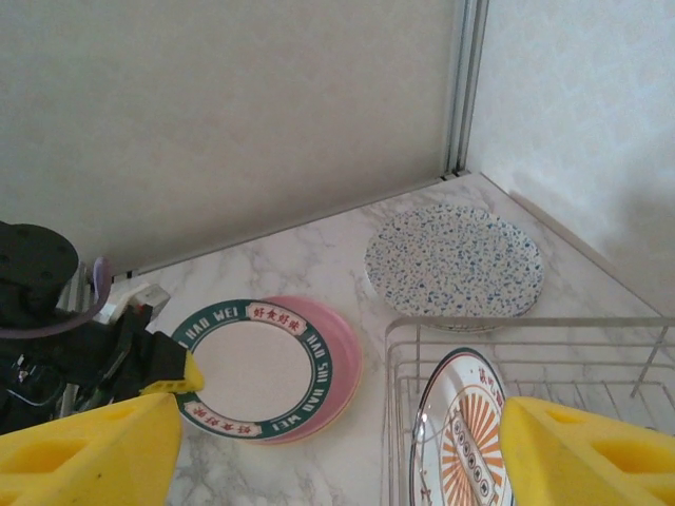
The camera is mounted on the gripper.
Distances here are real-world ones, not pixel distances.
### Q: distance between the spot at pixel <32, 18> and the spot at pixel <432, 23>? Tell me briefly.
I get 55.7 cm.

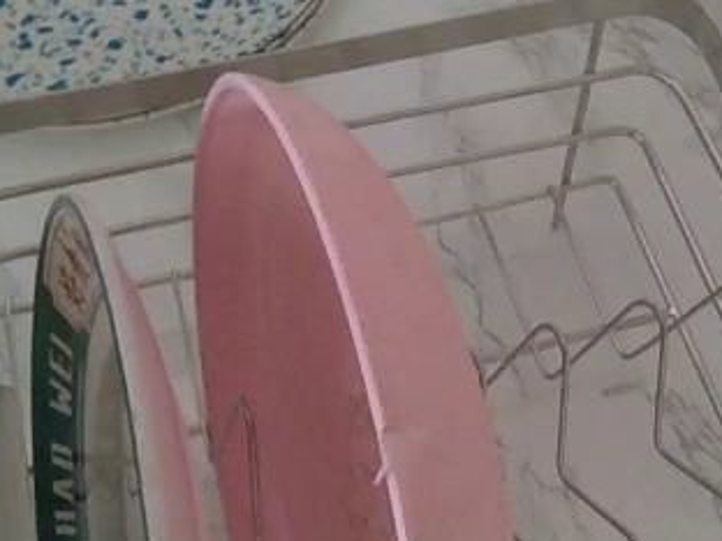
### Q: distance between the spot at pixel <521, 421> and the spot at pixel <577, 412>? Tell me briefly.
I get 2.2 cm.

